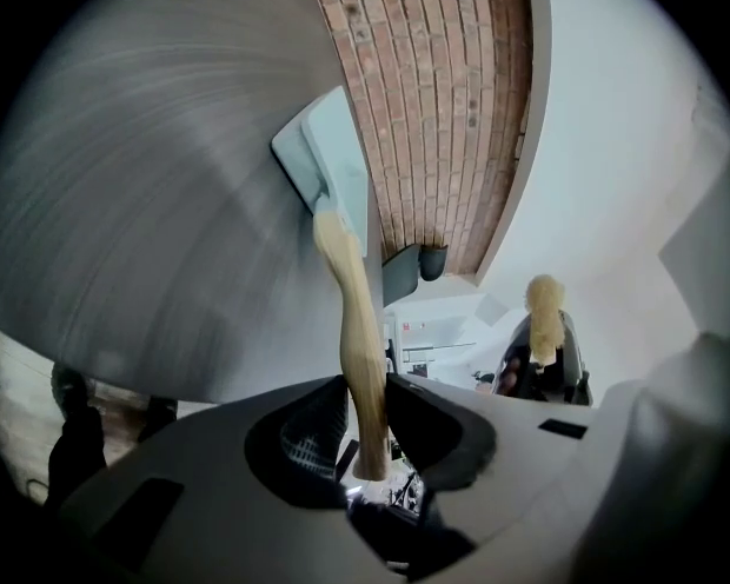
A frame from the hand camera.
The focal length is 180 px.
The distance from the camera to the point at (291, 254) comes out to 12.2 cm.
The distance of the point at (267, 325) from the point at (314, 276) is about 7.4 cm.
Seen from the camera, the point at (424, 233) lies further off than the point at (314, 276) by about 82.6 cm.
Between the point at (510, 292) and the point at (267, 325), the more distant from the lens is the point at (510, 292).
